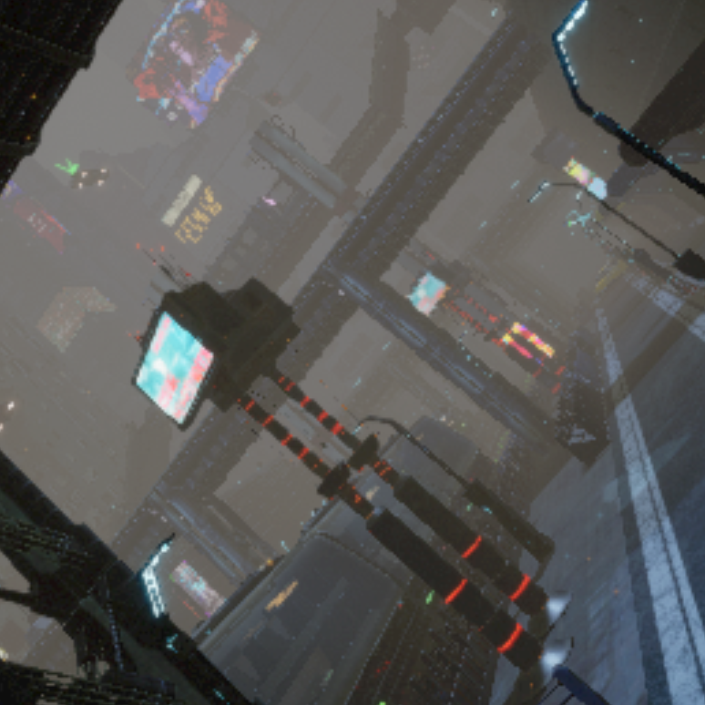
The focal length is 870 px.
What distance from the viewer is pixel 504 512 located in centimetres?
2295

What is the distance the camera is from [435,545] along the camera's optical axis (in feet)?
88.2

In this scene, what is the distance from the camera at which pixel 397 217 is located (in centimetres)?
3706

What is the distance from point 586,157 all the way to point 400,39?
17.6m

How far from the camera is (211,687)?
34.0 ft

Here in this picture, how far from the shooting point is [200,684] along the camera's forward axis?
1076cm

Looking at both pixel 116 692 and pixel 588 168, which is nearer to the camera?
pixel 116 692

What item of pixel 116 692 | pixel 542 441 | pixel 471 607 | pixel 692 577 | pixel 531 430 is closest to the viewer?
pixel 116 692

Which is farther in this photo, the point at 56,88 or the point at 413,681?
the point at 413,681

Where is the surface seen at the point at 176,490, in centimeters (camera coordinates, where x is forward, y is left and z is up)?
(4171, 854, -642)

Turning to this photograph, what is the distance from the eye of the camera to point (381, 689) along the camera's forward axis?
1856 cm

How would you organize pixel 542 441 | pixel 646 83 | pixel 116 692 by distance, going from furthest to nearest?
1. pixel 542 441
2. pixel 646 83
3. pixel 116 692

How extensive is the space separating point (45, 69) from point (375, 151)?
2229 inches

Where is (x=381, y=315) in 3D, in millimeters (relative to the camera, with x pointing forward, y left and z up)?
(37726, -1076, 1709)

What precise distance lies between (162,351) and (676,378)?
15109mm

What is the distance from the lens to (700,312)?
29705 millimetres

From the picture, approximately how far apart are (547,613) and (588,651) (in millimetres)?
3114

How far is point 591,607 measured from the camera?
1669cm

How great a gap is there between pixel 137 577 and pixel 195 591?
173 ft

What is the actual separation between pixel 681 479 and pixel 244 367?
9.01 m

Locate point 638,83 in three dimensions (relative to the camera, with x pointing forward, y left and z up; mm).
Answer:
(32128, -10239, 9893)

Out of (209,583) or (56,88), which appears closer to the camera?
(56,88)

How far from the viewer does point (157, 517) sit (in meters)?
41.9
